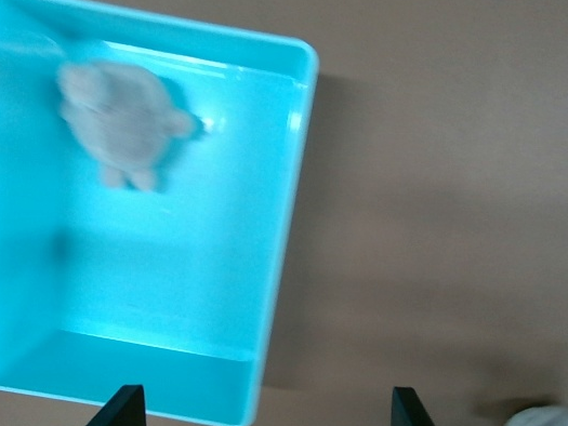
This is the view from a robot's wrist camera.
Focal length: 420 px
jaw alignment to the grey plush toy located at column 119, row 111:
left 13.2 cm / up 16.0 cm
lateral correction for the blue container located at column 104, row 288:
left
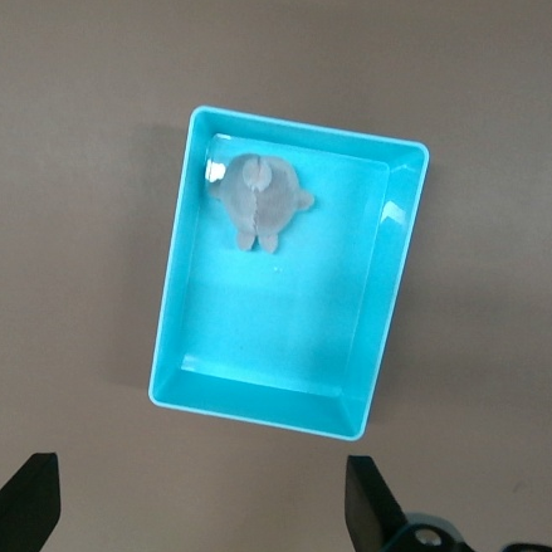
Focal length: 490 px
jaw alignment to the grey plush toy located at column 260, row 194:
right 4.0 cm / up 14.4 cm
